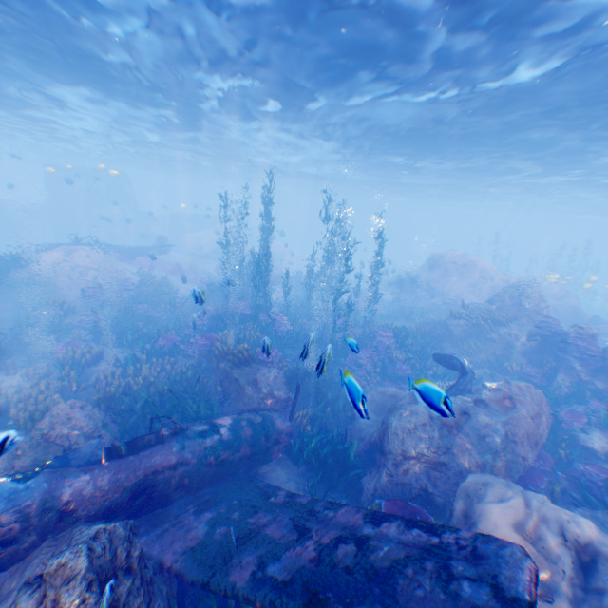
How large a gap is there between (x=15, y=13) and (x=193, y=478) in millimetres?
17121

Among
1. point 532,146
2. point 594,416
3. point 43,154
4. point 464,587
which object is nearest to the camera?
point 464,587

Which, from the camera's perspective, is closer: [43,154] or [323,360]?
[323,360]

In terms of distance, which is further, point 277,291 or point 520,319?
point 277,291

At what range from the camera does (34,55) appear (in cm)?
1414

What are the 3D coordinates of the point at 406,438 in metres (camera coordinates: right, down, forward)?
(2.54, 3.34, 7.55)

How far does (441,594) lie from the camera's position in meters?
3.52

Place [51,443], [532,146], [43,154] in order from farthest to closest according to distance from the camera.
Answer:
[43,154] → [532,146] → [51,443]

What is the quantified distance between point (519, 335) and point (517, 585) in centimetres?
1341

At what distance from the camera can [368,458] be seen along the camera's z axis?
29.0 feet

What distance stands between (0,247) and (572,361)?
50.8 metres

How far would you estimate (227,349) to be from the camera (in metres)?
11.2

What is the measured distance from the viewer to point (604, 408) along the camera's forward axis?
10586 mm

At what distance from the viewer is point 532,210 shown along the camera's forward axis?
162 ft

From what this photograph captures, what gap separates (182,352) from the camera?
45.2 feet

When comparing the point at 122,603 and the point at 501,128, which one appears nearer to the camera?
the point at 122,603

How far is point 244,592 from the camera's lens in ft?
13.5

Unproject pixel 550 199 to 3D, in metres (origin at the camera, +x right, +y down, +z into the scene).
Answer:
(30.84, -13.01, 38.03)

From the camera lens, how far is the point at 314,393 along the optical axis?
38.1 feet

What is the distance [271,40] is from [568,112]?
14086mm

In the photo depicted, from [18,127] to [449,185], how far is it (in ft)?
146

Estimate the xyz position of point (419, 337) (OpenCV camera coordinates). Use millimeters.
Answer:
(6348, 1855, 16719)

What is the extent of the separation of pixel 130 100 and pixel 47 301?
1292cm
